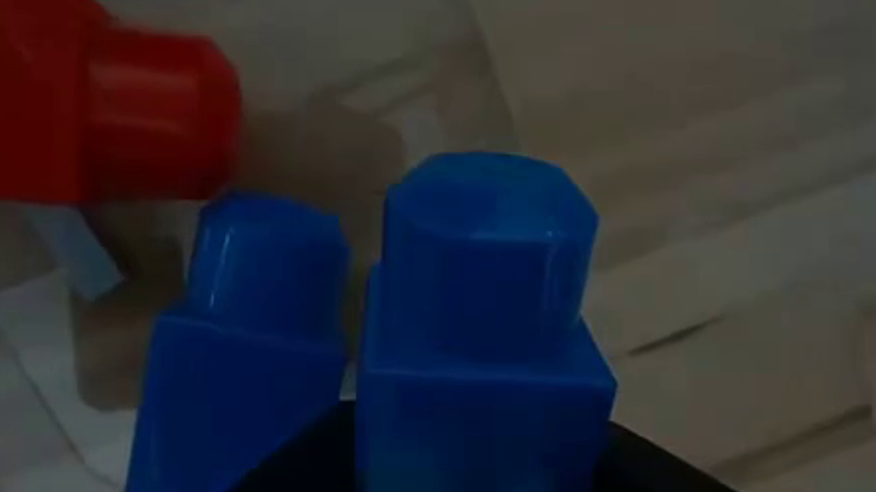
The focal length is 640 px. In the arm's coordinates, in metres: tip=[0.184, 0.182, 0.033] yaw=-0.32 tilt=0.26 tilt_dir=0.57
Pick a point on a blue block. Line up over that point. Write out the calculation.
Blue block: at (471, 380)
Spot straight below the gripper: (465, 435)
Offset right in the picture ≈ -0.007 m
Offset up in the picture ≈ 0.017 m
Picture right, in the arm's axes = (cos(yaw), sin(yaw)) = (cos(-0.32), sin(-0.32)) = (0.949, -0.315)
Picture up, in the arm's axes = (-sin(yaw), cos(yaw)) = (0.315, 0.949)
Move = offset right × picture right + offset up × picture up = -0.007 × (0.949, -0.315) + 0.017 × (0.315, 0.949) = (-0.001, 0.018) m
Target = tip + move = (0.184, 0.182) + (-0.001, 0.018) = (0.183, 0.200) m
Distance to move = √((-0.001)² + 0.018²) = 0.018 m
Lined up before moving (within 0.02 m)? 0.018 < 0.02, so yes
